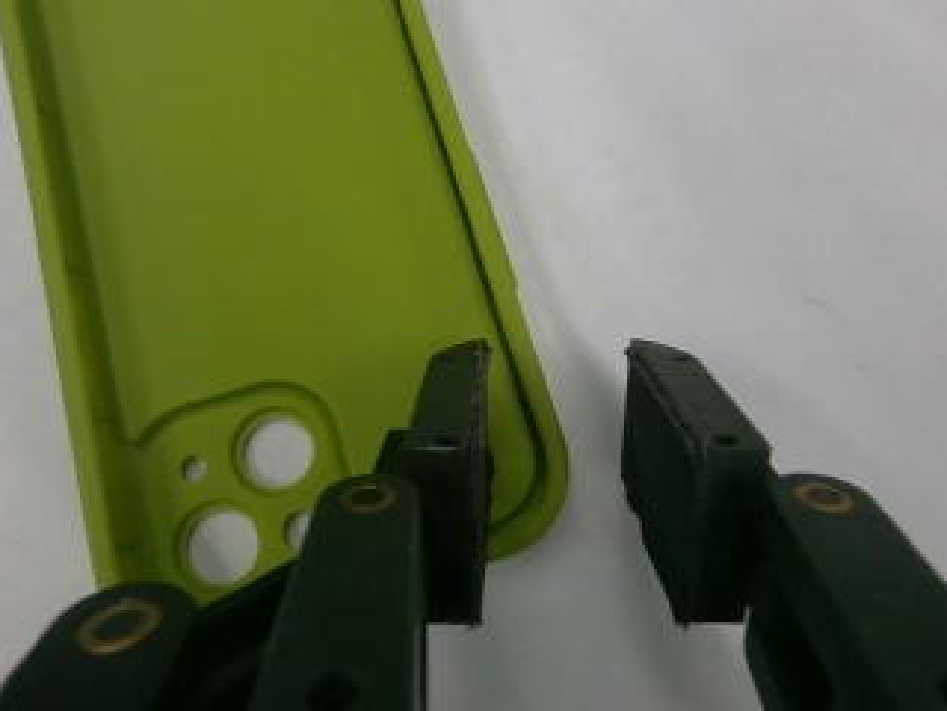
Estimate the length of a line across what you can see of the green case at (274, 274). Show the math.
Actual size ~ 8.1 cm
Edge pixels: (52, 313), (498, 235)
Size in pixels = sqrt((498 - 52)**2 + (313 - 235)**2) = 453 px
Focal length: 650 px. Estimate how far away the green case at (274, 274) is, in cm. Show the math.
Distance from the camera = focal length * actual size / size in pixels = 650 * 8.1 / 453 = 11.6 cm
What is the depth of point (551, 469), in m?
0.12
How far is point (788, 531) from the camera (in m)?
0.06
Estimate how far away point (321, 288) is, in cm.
12.2
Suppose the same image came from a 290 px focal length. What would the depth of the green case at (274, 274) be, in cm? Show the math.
Distance from the camera = focal length * actual size / size in pixels = 290 * 8.1 / 453 = 5.2 cm
